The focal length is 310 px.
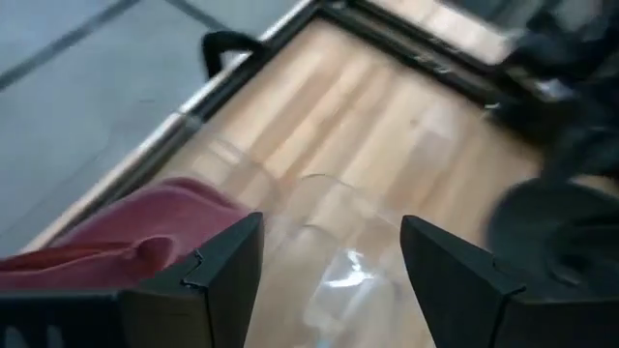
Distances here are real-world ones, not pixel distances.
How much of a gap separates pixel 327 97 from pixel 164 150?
228 mm

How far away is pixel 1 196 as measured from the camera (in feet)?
3.81

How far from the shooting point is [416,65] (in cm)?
49.2

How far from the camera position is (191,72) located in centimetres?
151.4

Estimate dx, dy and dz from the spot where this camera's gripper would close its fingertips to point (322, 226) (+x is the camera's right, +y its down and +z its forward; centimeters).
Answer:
(0.2, 3.9, 26.0)

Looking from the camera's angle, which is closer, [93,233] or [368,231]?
[93,233]

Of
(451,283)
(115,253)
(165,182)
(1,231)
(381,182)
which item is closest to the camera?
(451,283)

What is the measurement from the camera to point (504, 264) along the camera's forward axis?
0.229ft

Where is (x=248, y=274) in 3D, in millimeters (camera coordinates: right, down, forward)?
(-18, 27, 86)

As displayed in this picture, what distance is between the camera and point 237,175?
1.263 ft

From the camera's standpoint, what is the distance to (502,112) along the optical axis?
0.45 meters

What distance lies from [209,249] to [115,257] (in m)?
0.25

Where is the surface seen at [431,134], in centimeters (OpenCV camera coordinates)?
(17.0, -6.0, 44.4)

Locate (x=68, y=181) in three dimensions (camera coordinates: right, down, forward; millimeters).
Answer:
(-955, 16, 1212)

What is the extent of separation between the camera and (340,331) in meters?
0.33

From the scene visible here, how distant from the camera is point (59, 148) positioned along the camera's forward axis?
126.9cm

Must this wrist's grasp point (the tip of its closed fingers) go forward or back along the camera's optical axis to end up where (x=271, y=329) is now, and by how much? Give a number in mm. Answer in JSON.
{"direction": "forward", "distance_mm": 209}

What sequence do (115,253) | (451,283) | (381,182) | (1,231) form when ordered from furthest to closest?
(1,231)
(381,182)
(115,253)
(451,283)

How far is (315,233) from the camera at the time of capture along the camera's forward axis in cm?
36.5

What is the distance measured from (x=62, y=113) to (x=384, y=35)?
1.46m

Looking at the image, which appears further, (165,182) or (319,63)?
(319,63)

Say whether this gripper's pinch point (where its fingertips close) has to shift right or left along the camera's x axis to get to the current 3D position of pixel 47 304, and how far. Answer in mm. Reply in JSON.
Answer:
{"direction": "left", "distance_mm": 40}

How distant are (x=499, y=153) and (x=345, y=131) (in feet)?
0.74

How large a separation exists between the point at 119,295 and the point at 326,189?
354mm

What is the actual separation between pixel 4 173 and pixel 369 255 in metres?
1.52

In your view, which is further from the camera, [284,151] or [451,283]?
[284,151]

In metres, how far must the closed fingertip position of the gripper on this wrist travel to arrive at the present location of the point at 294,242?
0.26
